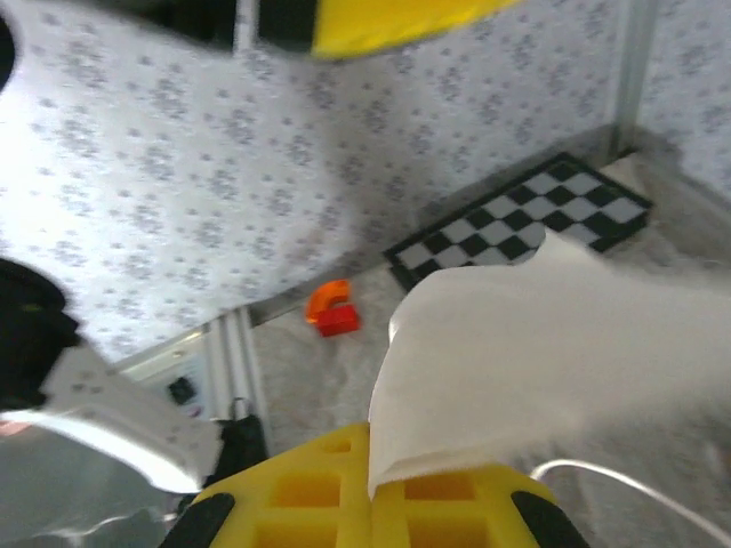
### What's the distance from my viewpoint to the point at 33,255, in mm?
592 mm

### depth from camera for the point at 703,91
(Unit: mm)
619 mm

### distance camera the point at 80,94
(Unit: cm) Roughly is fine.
49 cm

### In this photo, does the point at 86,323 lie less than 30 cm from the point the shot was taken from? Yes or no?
No

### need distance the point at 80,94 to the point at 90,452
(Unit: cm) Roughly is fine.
51 cm

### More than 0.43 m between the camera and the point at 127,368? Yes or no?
Yes

